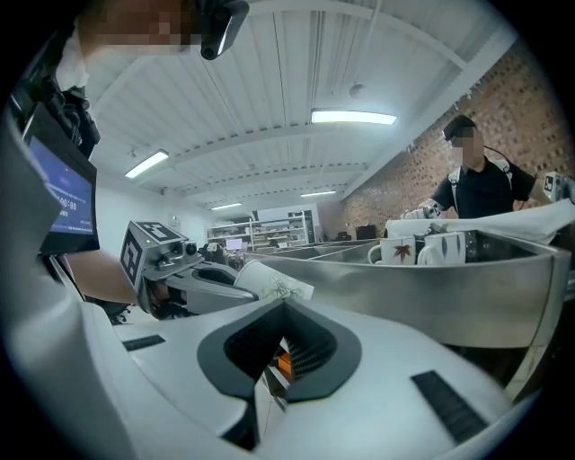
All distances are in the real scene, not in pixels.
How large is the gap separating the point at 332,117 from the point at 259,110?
0.944 m

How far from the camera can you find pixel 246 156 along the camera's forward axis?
2.194 metres

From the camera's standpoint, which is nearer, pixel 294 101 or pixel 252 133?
pixel 294 101

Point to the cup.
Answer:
(275, 281)

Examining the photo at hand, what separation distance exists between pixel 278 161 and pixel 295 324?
107.09 inches

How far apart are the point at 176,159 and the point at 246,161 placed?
1.289 meters

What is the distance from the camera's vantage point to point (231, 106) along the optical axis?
1.278 m

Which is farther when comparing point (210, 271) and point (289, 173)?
point (289, 173)

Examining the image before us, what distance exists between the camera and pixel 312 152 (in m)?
2.263

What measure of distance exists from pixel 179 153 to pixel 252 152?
130.6 cm

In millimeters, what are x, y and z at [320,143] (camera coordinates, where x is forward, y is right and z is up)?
(2036, 539, 1422)

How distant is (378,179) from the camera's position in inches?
91.90

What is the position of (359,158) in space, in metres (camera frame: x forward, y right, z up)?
(2.439, 1.482, 1.433)

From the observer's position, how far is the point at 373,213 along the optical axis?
8.606 ft

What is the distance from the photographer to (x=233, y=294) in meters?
0.118

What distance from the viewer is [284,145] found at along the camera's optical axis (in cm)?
205.6

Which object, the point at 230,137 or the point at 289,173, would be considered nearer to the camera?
the point at 230,137

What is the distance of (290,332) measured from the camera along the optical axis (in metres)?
0.095
